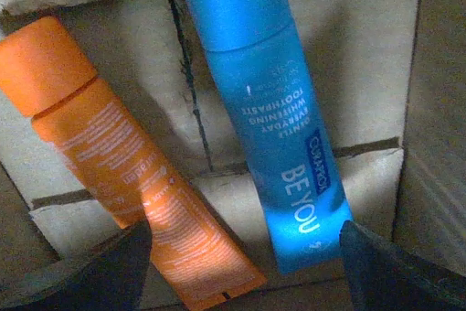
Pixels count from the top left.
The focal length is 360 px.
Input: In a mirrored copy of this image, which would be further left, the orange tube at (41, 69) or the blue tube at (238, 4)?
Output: the blue tube
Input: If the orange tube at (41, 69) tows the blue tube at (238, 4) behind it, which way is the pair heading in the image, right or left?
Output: left
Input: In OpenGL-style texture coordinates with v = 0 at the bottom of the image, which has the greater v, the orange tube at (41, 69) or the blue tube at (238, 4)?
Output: the blue tube
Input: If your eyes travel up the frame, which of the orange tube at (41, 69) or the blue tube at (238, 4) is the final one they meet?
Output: the blue tube
